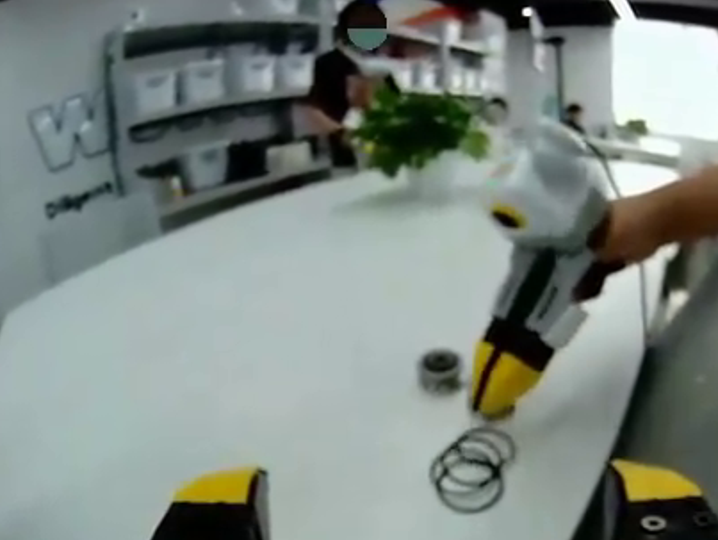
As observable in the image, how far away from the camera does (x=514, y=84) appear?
4644 millimetres

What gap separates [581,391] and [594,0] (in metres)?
5.83

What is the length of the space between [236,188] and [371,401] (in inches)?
84.47

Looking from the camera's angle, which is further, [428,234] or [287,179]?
[287,179]

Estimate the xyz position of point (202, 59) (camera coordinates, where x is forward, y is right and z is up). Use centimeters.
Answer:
(226.9, -119.0, 150.0)

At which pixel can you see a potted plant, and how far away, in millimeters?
(416,123), 857 millimeters

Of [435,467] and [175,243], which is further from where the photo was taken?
[175,243]

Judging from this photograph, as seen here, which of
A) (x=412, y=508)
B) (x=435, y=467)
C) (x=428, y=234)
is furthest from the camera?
(x=428, y=234)

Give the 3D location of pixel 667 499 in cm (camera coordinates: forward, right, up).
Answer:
(5.8, 7.4, -5.8)

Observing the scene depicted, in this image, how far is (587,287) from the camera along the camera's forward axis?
218 millimetres

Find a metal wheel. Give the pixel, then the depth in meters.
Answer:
(440, 369), 0.309 meters

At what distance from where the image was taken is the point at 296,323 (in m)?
0.46

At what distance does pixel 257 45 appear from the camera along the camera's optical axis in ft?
8.10

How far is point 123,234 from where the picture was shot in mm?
1081

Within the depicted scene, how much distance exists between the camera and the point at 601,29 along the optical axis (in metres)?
3.63

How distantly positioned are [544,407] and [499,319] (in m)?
0.09

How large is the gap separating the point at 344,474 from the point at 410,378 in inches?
4.62

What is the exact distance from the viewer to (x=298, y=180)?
2977mm

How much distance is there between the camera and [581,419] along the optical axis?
0.24 metres
